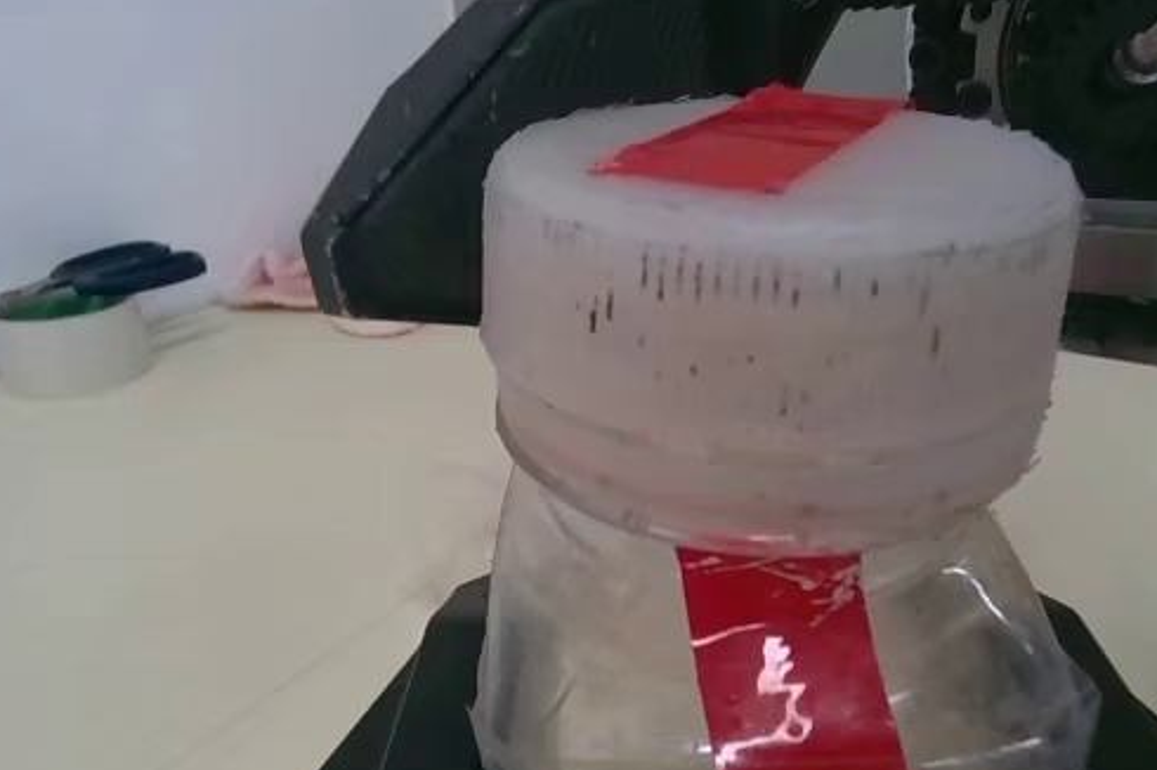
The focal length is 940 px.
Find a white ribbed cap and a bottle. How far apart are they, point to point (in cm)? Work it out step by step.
White ribbed cap: pixel (806, 367), depth ~ 5.4 cm
Bottle: pixel (785, 716), depth ~ 5.7 cm
Difference across the image ~ 2.1 cm
Depth difference = 5.7 - 5.4 = 0.3 cm
Straight-line distance = sqrt(difference across the image**2 + depth difference**2) = sqrt(2.1**2 + 0.3**2) = 2.1 cm
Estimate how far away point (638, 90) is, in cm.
8.4
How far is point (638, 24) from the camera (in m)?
0.08
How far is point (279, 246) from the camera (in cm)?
72.1
